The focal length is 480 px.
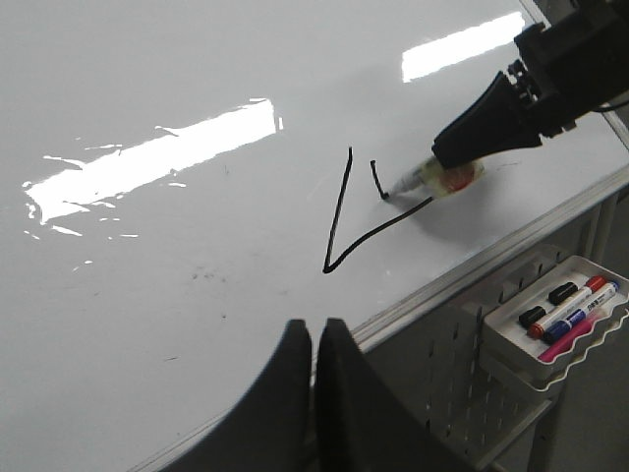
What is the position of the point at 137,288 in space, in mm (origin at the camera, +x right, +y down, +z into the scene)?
(-115, 47, 316)

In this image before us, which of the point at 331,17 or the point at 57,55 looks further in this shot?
the point at 331,17

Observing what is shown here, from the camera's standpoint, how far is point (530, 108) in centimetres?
32.5

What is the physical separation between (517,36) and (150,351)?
1.056 ft

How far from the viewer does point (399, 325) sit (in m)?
0.369

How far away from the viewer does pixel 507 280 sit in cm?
57.6

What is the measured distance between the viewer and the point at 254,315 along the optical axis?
1.103 feet

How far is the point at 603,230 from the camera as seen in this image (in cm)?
64.3

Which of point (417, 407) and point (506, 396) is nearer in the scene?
point (417, 407)

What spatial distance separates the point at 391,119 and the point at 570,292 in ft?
1.151

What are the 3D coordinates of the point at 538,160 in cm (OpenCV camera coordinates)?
(22.8, -5.7, 49.9)

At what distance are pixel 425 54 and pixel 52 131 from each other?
0.349 metres

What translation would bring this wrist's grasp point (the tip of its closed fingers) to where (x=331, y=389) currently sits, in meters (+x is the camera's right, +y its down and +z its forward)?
(0.003, -0.003, -0.032)

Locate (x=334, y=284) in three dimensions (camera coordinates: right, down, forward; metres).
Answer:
(0.015, 0.052, 0.366)

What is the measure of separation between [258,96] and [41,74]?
0.157 meters

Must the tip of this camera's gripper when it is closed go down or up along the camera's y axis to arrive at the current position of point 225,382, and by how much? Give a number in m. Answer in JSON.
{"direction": "down", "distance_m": 0.074}

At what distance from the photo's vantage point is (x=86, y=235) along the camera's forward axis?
1.041ft

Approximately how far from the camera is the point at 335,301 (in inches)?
14.24

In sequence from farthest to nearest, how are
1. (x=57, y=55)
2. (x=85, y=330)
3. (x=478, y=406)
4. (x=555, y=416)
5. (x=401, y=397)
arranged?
(x=555, y=416) → (x=478, y=406) → (x=401, y=397) → (x=57, y=55) → (x=85, y=330)

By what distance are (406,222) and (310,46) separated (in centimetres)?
18.2

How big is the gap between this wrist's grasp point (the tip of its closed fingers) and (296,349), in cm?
2.3

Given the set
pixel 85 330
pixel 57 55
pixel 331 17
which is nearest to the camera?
pixel 85 330

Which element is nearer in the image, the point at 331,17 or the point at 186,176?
the point at 186,176

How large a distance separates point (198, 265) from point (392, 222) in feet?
0.541

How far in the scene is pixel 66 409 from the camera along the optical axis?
0.917 ft

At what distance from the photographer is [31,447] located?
0.878 feet

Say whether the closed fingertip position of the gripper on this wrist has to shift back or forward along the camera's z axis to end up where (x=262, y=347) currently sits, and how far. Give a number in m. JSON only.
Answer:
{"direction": "forward", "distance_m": 0.214}
